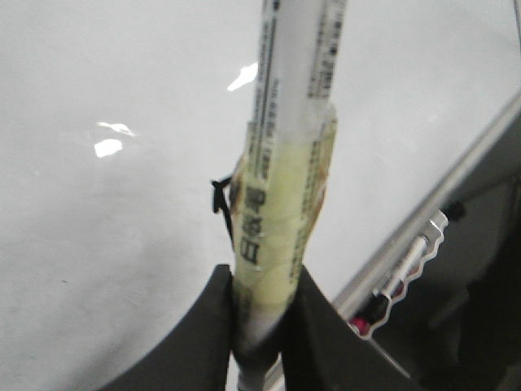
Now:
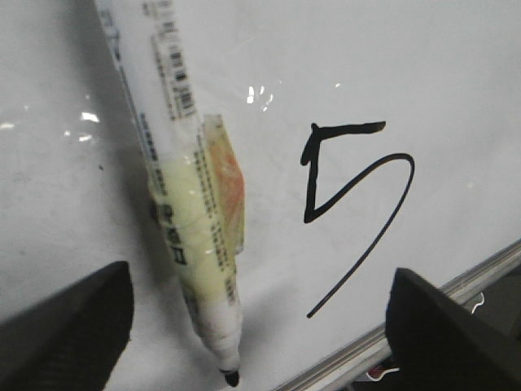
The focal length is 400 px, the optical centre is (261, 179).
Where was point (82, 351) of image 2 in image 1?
on the gripper
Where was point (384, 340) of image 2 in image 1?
[334, 309]
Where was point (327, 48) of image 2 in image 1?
[195, 135]
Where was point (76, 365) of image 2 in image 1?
on the gripper
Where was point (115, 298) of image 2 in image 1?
on the gripper
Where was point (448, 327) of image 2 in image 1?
on the gripper
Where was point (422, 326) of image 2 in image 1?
on the gripper
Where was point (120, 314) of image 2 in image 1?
on the gripper
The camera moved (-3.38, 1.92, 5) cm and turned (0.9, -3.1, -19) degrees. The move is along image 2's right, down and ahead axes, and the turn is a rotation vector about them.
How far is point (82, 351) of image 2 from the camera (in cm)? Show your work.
Same point in image 1: it moves with the camera, so can't triangulate
Depth: about 8.8 cm
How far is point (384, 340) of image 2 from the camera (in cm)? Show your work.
Same point in image 1: (334, 309)
Lens distortion: small
Corrected for the turn = (334, 309) rotated by (-0.9, 3.1, 19) degrees = (308, 338)
Disparity in x = 308 - 384 = -76 px
Pixels from centre = 308 - 261 = 47 px
Depth = (focal length * move right - pixels from centre * move ahead) / disparity = (400 * (-3.38) - 47 * 5) / (-76) = (-1352 - 235) / (-76) = -1587 / (-76) = 20.9 cm
